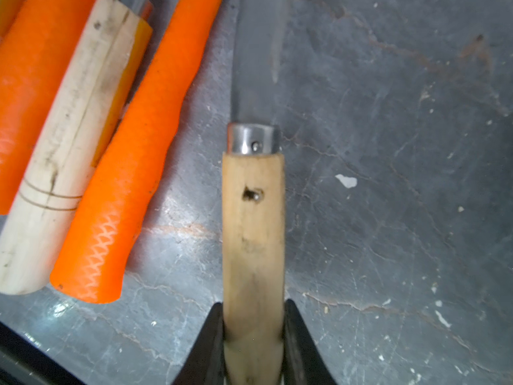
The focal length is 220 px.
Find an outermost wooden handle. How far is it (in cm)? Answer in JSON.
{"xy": [80, 123], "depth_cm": 9.0}
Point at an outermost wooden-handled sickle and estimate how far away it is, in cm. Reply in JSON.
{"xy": [244, 305], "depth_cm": 6.8}
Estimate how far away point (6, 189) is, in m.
0.099
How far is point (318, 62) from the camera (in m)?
0.106
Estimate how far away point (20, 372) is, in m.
0.129
